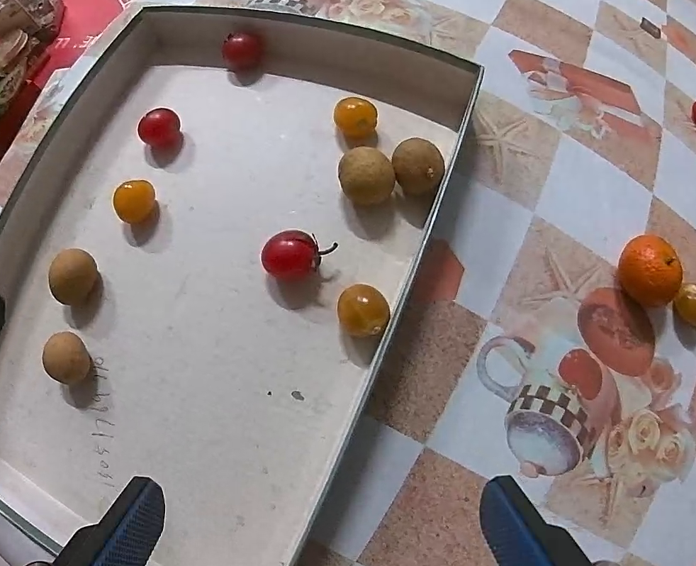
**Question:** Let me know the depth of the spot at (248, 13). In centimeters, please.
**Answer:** 21.2 centimeters.

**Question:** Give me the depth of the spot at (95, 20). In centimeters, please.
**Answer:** 53.5 centimeters.

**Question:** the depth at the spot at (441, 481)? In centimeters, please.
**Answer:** 17.5 centimeters.

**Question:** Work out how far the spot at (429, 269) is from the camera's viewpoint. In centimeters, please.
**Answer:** 20.1 centimeters.

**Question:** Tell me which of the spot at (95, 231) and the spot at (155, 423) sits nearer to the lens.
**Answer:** The spot at (155, 423).

